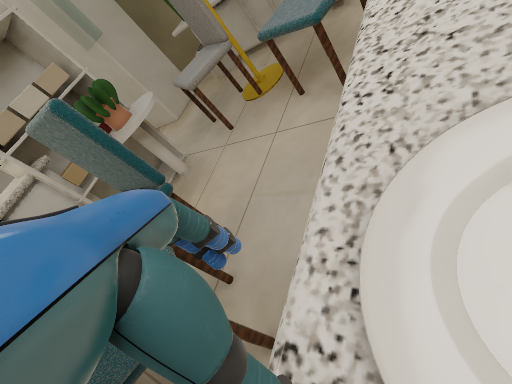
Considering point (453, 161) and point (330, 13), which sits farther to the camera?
point (330, 13)

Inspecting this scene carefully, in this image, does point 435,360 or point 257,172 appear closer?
point 435,360

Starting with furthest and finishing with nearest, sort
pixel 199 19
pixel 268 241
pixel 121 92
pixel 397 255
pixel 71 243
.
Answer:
pixel 121 92, pixel 199 19, pixel 268 241, pixel 397 255, pixel 71 243

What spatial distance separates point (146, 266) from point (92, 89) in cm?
203.2

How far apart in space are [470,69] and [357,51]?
0.533 feet

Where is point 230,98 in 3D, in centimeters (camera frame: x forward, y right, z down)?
(262.4, -24.7, -90.6)

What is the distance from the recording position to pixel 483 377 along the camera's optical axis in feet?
0.42

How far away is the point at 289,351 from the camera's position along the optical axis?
0.20 meters

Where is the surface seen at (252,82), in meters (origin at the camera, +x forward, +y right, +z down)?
(2.161, -0.028, -0.874)

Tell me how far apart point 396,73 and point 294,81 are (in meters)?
1.62

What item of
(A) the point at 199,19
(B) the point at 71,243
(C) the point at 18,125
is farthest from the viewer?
(A) the point at 199,19

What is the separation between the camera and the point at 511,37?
0.780ft

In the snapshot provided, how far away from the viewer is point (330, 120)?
153.9 cm

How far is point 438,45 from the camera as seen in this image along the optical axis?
28.5 cm

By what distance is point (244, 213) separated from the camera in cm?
153.6

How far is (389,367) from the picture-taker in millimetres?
148

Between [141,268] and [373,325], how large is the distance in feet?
0.48

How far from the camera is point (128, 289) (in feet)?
0.24

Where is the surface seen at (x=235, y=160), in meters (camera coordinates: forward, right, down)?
(1.919, -0.145, -0.223)

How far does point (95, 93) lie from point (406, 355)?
2054mm

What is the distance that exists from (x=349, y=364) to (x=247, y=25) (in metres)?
3.04

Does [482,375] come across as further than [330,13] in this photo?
No

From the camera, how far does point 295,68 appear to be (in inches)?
84.89
